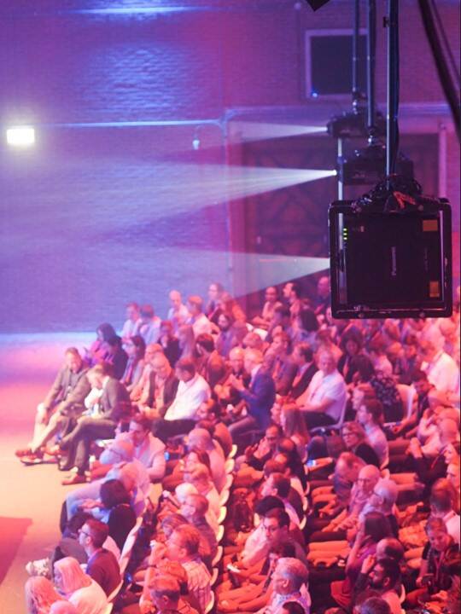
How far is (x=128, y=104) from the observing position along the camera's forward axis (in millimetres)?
19985

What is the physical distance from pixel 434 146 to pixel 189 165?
2906 mm

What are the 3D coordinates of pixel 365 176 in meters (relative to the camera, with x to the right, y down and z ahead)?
(0.63, -0.61, 8.14)

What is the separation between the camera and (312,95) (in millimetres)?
20042

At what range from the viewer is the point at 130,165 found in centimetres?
2003

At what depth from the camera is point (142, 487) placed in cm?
1003

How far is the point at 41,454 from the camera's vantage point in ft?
40.8

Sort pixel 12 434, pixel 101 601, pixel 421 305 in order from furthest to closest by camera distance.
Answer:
1. pixel 12 434
2. pixel 101 601
3. pixel 421 305

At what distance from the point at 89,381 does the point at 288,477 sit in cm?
346

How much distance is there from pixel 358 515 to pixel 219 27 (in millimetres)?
11314

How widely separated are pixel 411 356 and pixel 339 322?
1.47 metres

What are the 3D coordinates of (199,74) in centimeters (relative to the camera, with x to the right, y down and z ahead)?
(-36, -266, 2016)

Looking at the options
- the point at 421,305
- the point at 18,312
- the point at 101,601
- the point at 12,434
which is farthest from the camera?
the point at 18,312

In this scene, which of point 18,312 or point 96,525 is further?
point 18,312

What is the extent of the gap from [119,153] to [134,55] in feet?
3.71

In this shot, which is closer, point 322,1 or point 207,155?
point 322,1

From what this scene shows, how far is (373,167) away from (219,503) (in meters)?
2.79

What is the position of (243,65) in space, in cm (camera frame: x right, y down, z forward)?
(15, -278, 2024)

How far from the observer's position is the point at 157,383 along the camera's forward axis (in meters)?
12.9

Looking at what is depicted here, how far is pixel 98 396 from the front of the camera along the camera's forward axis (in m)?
12.7

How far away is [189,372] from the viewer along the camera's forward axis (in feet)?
39.8

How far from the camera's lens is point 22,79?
19.2 meters

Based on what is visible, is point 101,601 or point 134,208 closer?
point 101,601
